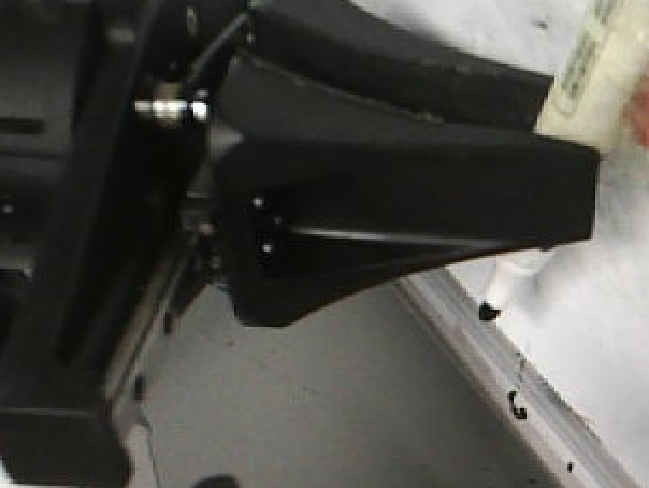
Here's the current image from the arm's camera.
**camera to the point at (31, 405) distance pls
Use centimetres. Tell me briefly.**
From the viewpoint of this photo, the point at (31, 405) is 17.4 centimetres away.

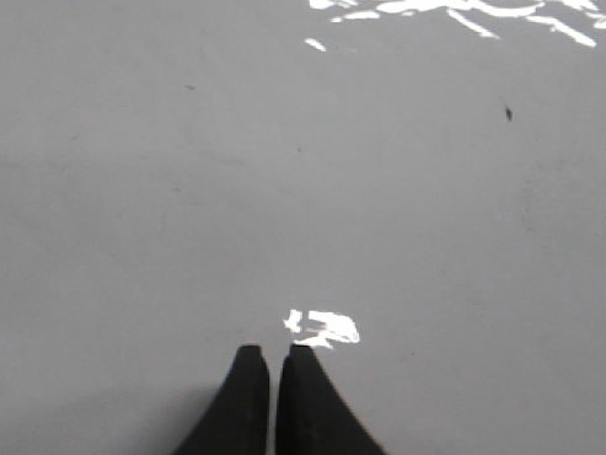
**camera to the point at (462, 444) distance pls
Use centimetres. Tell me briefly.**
From the viewpoint of this photo, the point at (462, 444) is 14.8 centimetres away.

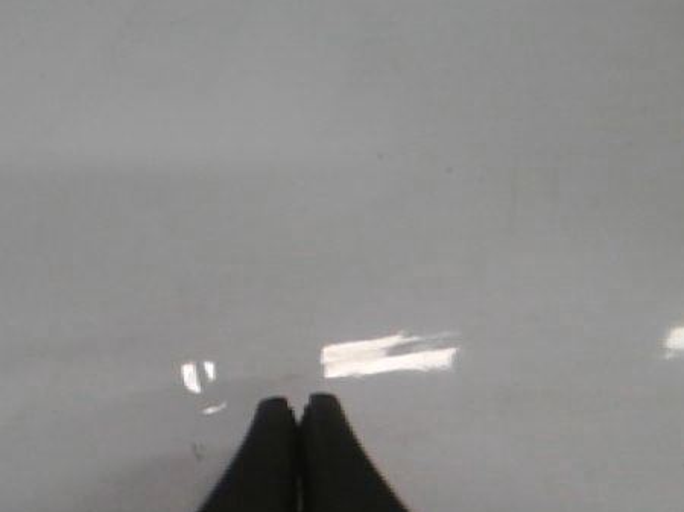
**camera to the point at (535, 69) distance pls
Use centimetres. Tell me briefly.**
From the viewpoint of this photo, the point at (535, 69) is 15.7 centimetres away.

